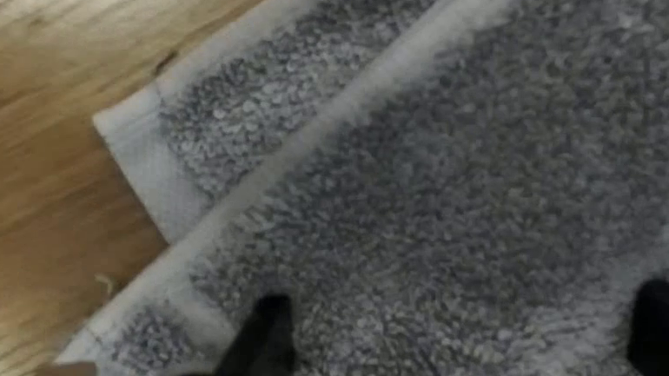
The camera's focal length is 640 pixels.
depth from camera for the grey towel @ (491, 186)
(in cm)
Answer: It's roughly 14.8 centimeters from the lens.
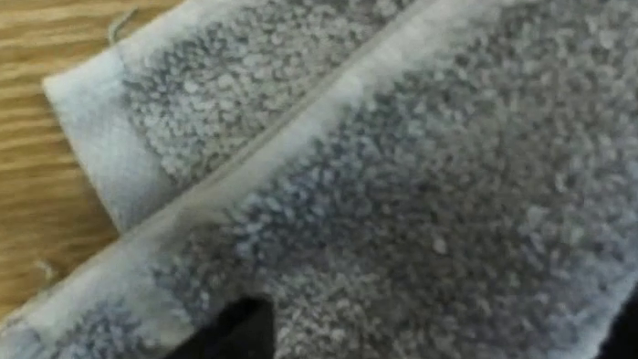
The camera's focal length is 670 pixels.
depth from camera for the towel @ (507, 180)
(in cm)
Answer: It's roughly 15.6 centimeters from the lens.
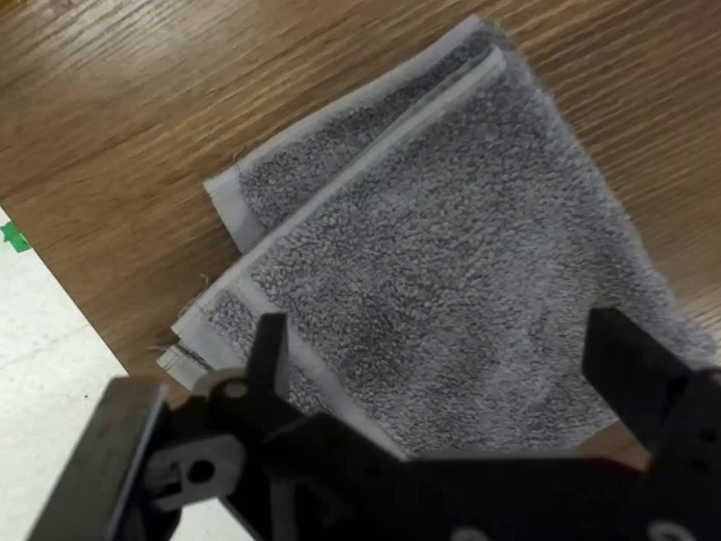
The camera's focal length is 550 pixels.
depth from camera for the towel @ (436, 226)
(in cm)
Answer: It's roughly 20.9 centimeters from the lens.
